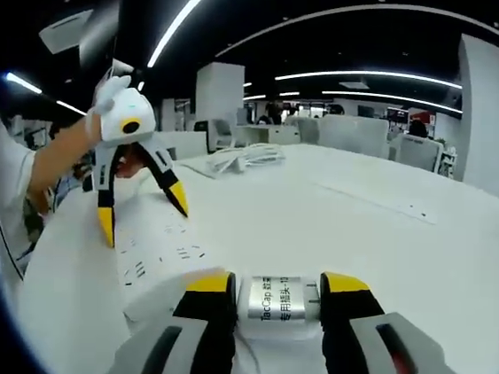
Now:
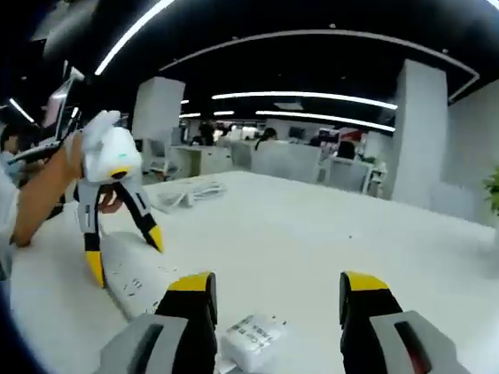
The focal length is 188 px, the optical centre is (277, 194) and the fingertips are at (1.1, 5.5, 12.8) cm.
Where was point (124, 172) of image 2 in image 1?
[135, 123]
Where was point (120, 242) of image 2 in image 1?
[144, 201]
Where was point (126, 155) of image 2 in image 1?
[135, 106]
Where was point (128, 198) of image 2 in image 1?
[147, 155]
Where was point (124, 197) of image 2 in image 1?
[143, 155]
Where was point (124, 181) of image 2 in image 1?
[143, 139]
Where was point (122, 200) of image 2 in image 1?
[142, 160]
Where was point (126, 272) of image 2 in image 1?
[139, 232]
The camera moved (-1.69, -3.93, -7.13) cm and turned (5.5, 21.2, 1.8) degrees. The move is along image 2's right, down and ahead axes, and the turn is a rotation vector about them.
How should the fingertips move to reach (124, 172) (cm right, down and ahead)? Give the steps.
Match in image 1: (135, 123)
Lens distortion: too large to triangulate
Depth by eye ≈ 16.2 cm
Right of the camera ≈ -17.7 cm
Down from the camera ≈ -2.6 cm
From the fingertips = (right, down, depth) − fingertips = (-17.7, -2.6, 16.2) − (1.1, 5.5, 12.8) = (-18.8, -8.1, 3.4) cm
Between the fingers? no
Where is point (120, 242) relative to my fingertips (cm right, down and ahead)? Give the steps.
Match in image 1: (144, 201)
Lens distortion: too large to triangulate
Depth by eye ≈ 20.4 cm
Right of the camera ≈ -23.9 cm
Down from the camera ≈ 7.3 cm
From the fingertips = (right, down, depth) − fingertips = (-23.9, 7.3, 20.4) − (1.1, 5.5, 12.8) = (-25.0, 1.8, 7.6) cm
Between the fingers? no
